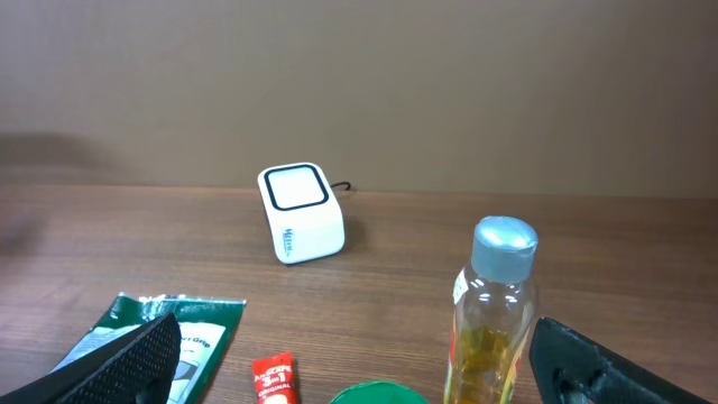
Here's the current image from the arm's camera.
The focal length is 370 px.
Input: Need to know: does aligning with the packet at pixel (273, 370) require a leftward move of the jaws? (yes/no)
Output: Yes
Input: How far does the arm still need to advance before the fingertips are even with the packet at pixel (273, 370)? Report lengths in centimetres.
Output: ~13.8 centimeters
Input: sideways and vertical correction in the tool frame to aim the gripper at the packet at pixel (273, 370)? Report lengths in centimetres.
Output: Left: 6.8 centimeters, down: 17.6 centimeters
